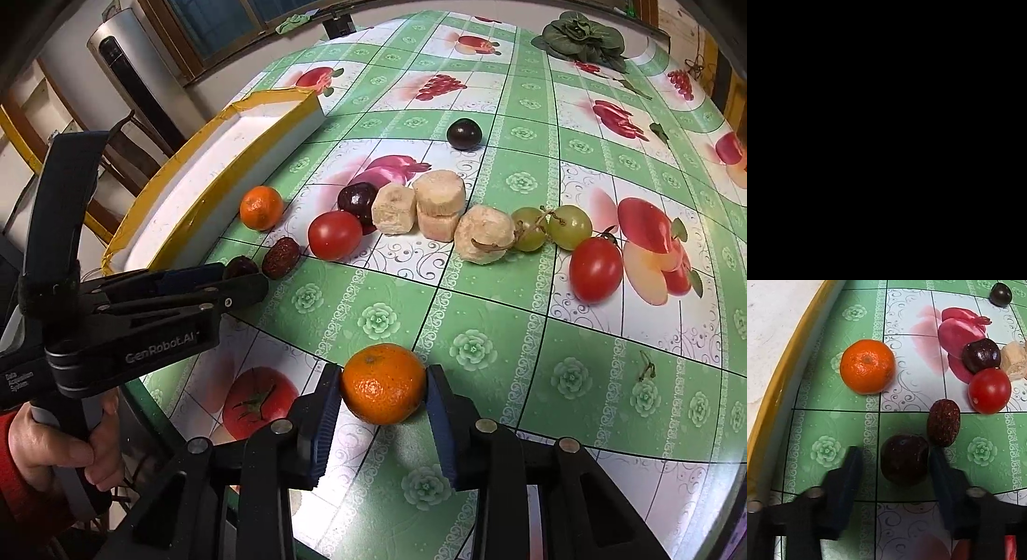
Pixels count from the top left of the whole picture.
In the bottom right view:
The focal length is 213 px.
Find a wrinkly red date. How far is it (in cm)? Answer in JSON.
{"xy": [943, 422], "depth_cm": 12.1}
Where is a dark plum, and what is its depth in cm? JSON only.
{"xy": [904, 459], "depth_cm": 10.7}
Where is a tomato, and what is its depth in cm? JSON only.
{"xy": [989, 390], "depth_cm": 12.4}
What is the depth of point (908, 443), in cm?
11.0
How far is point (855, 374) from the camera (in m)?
0.125
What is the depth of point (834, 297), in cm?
17.1
